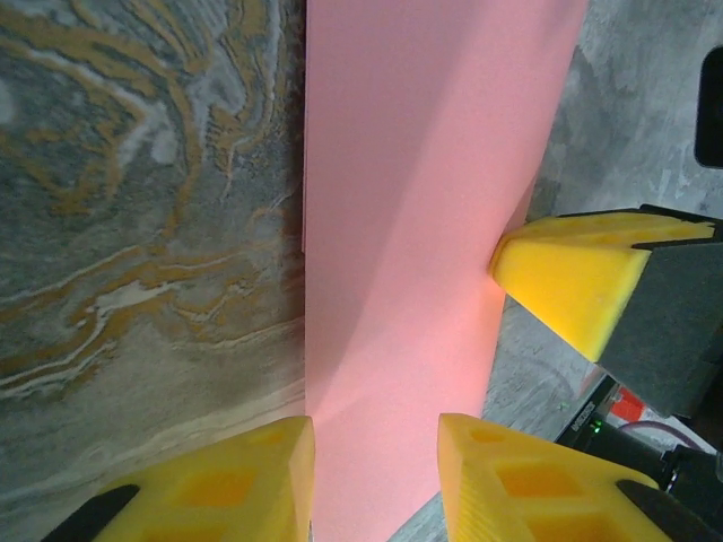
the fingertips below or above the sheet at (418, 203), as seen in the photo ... below
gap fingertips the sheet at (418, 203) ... 53 mm
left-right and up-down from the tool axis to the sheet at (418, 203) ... 10 mm to the right, 41 mm up
